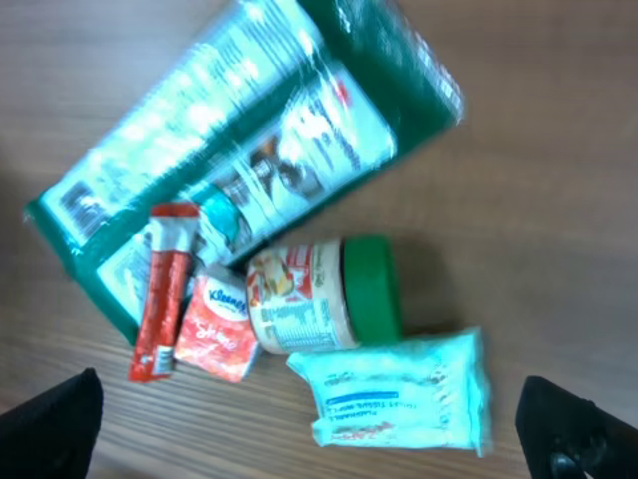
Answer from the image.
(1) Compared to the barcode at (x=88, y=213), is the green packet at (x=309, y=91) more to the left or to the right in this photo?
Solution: Right.
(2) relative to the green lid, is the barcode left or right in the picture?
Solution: Left.
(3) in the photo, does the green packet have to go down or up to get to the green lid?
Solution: Down.
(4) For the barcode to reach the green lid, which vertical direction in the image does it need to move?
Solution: Down.
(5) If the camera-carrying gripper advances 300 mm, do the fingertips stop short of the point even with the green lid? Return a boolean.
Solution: False
